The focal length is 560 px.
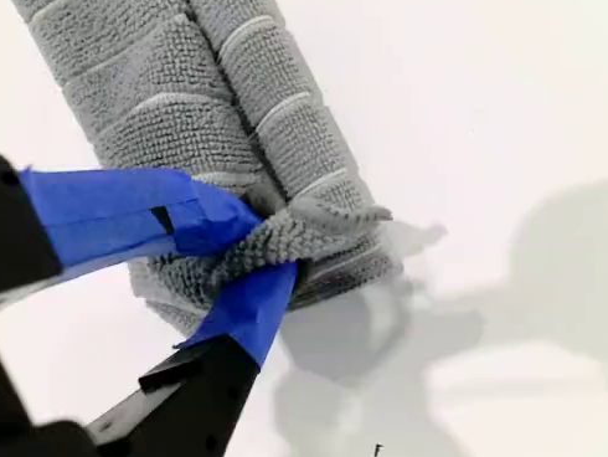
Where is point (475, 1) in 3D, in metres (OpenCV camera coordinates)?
(0.044, -0.058, 0.140)

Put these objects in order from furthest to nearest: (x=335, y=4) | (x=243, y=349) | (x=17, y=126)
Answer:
(x=17, y=126) → (x=335, y=4) → (x=243, y=349)

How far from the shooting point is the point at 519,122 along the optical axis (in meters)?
0.139

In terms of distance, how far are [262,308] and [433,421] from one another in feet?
0.232

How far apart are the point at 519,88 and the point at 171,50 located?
0.092 meters

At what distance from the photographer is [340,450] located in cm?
17.5

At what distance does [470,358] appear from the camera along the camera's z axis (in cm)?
15.4

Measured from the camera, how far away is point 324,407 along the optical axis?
175 millimetres

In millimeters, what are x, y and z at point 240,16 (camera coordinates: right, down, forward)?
(-18, -59, 154)

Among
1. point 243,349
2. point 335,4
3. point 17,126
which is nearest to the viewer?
point 243,349

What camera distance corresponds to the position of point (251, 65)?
0.503ft

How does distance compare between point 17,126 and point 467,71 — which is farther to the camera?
point 17,126

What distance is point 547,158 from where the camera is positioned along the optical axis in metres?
0.138

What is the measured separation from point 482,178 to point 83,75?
115 millimetres

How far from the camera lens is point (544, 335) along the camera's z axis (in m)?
0.145

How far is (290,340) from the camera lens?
0.574ft

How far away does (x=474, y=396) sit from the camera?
6.12 inches

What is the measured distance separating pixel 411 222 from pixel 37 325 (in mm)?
150

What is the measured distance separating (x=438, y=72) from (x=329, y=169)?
0.127 feet

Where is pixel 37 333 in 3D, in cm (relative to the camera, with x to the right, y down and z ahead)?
(-10.0, 3.9, 22.0)

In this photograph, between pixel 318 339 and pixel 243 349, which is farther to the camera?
pixel 318 339

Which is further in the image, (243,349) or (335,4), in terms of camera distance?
(335,4)

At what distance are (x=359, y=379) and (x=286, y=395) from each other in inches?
1.01
